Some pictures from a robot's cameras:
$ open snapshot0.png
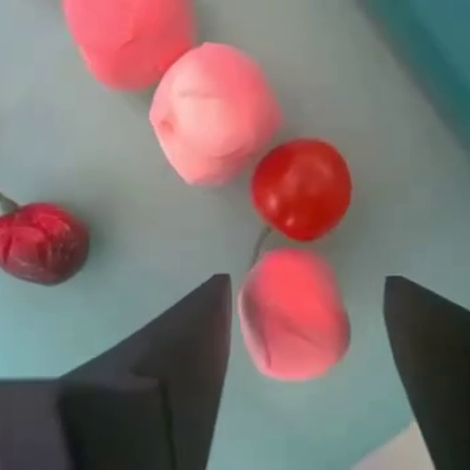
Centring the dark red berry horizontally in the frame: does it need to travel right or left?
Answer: right
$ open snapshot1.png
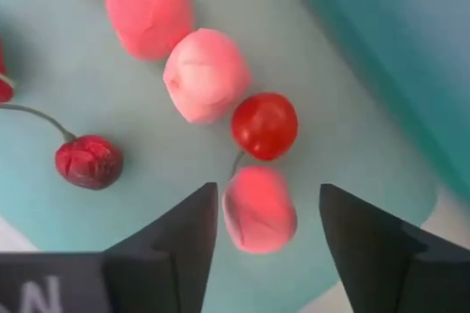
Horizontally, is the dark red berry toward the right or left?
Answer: left
